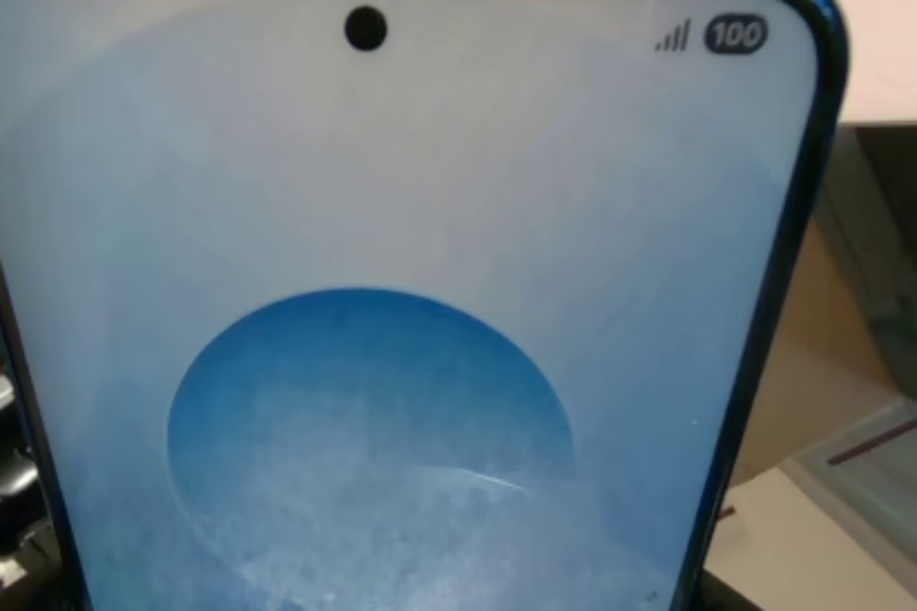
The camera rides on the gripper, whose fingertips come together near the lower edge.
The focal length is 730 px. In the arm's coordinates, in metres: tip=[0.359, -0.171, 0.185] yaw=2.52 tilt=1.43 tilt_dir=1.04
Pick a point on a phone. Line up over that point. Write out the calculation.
Phone: at (389, 197)
Going straight down, the gripper lands at: (375, 602)
Offset right in the image ≈ 0.030 m
Offset up in the image ≈ 0.014 m
Image right, in the arm's axes = (cos(yaw), sin(yaw)) = (cos(2.52), sin(2.52)) = (-0.813, 0.582)
Image up, in the arm's axes = (-sin(yaw), cos(yaw)) = (-0.582, -0.813)
Move = offset right × image right + offset up × image up = 0.030 × (-0.813, 0.582) + 0.014 × (-0.582, -0.813) = (-0.033, 0.006) m
Target = tip + move = (0.359, -0.171) + (-0.033, 0.006) = (0.326, -0.165) m
Distance to move = √((-0.033)² + 0.006²) = 0.034 m
Already lined up (within 0.02 m)? 0.034 ≥ 0.02, so no
